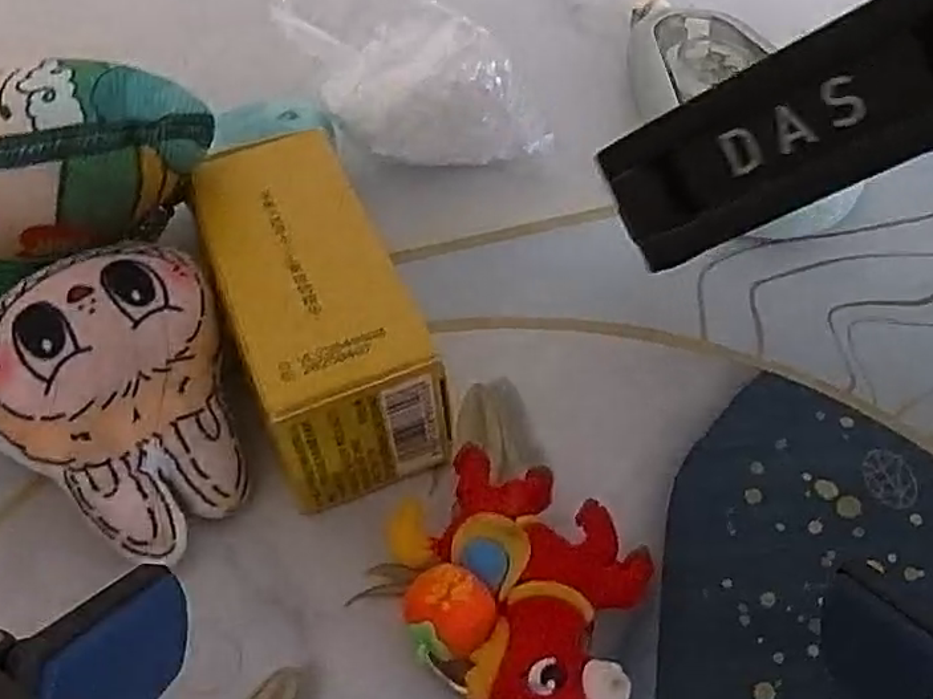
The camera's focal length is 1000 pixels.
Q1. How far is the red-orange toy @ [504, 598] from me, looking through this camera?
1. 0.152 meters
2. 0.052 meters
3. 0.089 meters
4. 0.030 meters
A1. 1

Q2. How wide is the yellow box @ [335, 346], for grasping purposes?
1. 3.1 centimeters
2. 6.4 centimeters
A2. 1

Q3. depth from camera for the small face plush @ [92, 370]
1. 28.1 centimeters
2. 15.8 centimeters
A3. 2

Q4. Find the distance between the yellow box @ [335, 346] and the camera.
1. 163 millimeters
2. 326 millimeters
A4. 1

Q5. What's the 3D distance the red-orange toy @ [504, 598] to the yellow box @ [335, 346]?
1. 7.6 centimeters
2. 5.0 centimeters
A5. 2

